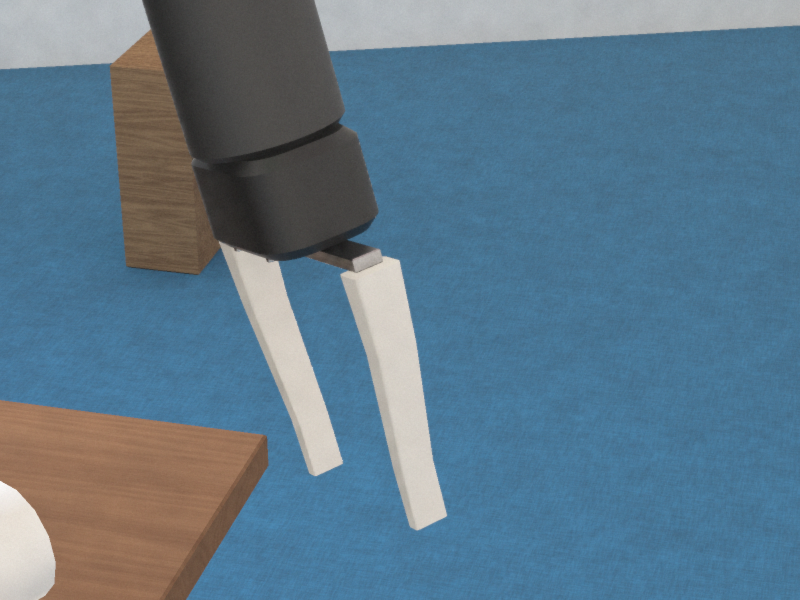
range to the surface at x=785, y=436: 2.9 m
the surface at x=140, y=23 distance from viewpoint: 4.2 m
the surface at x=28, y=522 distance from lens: 1.2 m
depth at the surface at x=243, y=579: 2.6 m
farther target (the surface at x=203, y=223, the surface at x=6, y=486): The surface at x=203, y=223
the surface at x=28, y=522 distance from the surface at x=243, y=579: 1.4 m
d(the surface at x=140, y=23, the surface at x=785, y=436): 1.9 m
